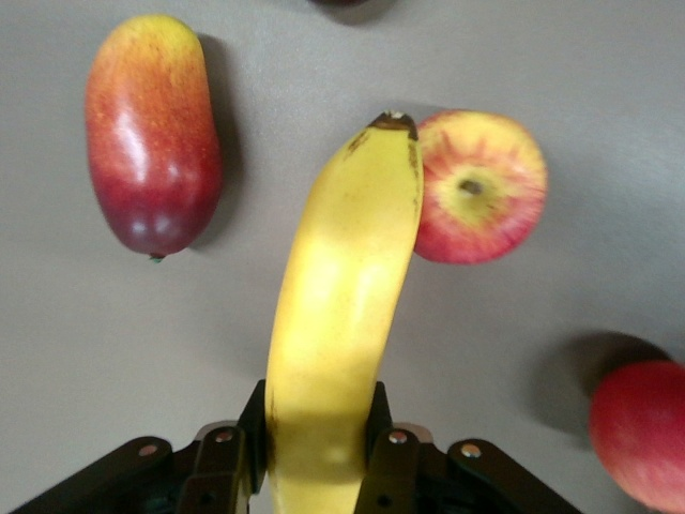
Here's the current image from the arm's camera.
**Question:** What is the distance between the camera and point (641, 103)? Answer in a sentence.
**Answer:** Point (641, 103) appears at a camera distance of 213 mm.

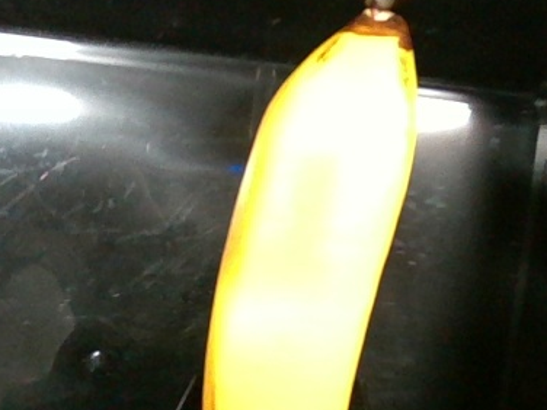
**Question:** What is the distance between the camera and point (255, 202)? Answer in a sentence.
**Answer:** Point (255, 202) appears at a camera distance of 117 mm.

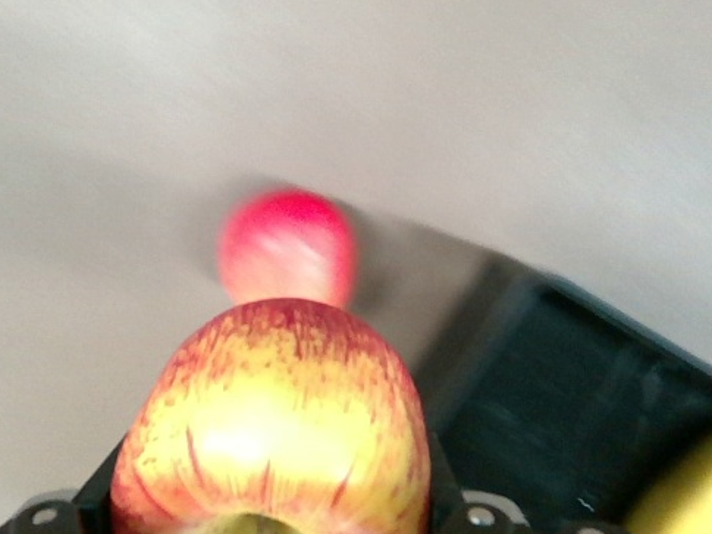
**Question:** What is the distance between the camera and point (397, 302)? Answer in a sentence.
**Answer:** Point (397, 302) appears at a camera distance of 367 mm.

